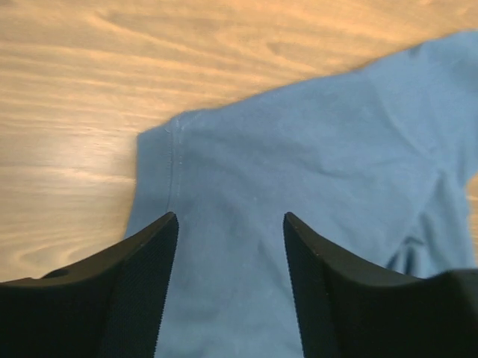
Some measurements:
Operator: Which way is the slate blue-grey t-shirt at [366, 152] from the gripper, left or right? Tell me briefly.
Robot: From what I can see, right.
Operator: How far forward until the jaws are level with the slate blue-grey t-shirt? A rough figure will do. Tell me briefly.
Robot: 0.11 metres.
